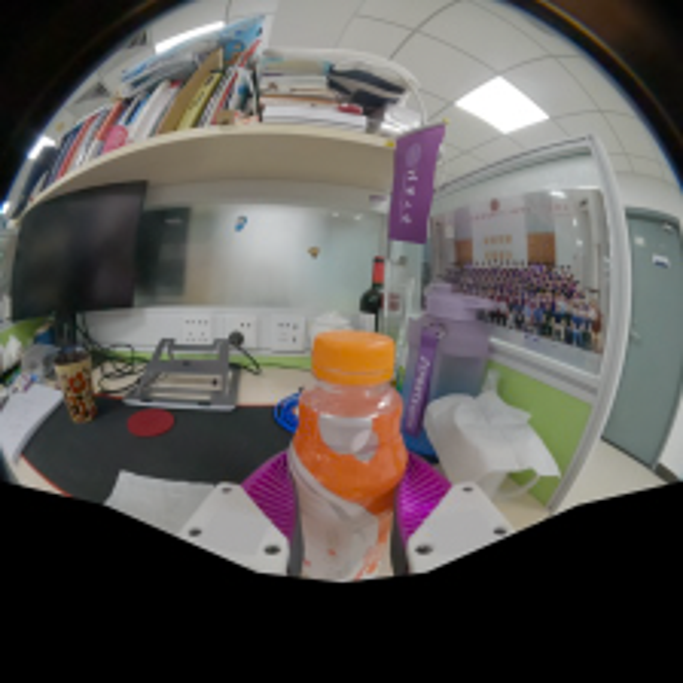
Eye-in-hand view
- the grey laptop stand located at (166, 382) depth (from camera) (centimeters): 48
